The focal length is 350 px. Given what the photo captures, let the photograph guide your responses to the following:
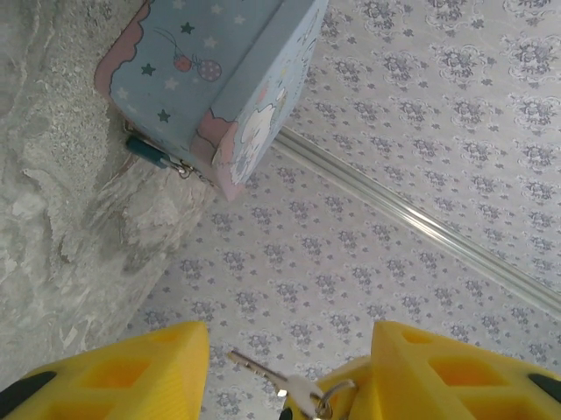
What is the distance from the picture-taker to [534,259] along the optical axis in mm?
760

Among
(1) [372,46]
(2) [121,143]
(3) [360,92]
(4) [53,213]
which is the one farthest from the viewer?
(3) [360,92]

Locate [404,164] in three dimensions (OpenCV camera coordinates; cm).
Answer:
(24.6, -9.6, 70.5)

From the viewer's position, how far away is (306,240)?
0.764 meters

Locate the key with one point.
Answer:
(257, 368)

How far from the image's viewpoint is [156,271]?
55.2 cm

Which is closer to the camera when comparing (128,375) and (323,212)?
(128,375)

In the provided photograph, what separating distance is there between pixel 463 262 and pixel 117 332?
0.759 metres

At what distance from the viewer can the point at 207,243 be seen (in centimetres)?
71.4

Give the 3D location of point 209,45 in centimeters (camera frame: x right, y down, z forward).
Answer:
(-3.9, -8.5, 17.7)

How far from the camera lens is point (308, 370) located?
680mm

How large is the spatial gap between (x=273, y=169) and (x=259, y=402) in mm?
483

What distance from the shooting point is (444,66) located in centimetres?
48.7

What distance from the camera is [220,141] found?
171 mm

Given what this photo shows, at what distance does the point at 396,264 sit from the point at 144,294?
54.0cm

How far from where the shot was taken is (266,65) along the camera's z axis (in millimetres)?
177

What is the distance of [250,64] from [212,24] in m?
0.030
